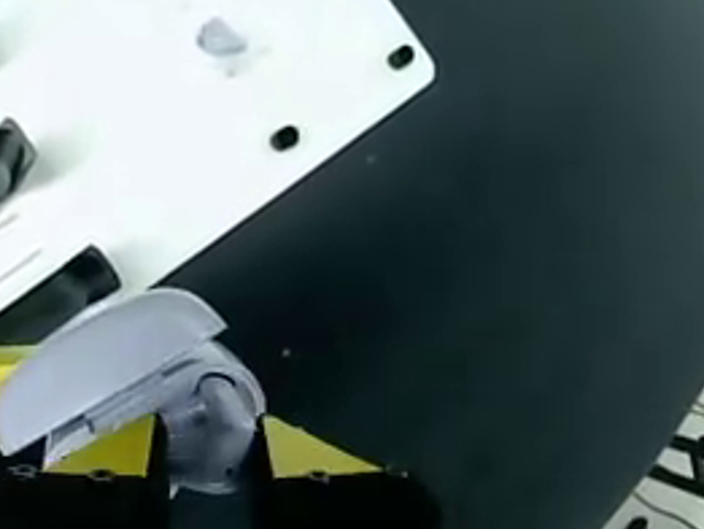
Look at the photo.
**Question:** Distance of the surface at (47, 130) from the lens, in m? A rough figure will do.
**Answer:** 0.22 m

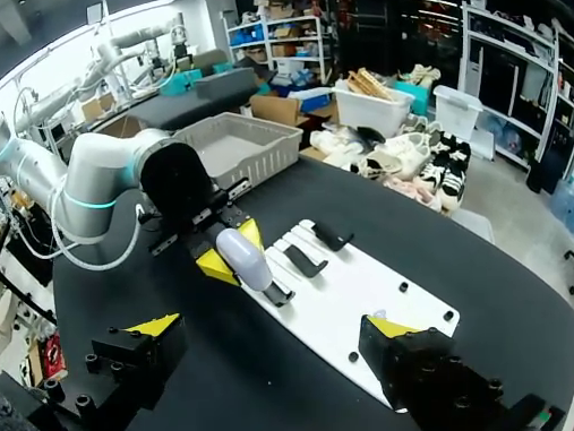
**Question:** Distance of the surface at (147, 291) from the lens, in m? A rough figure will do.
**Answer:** 0.34 m

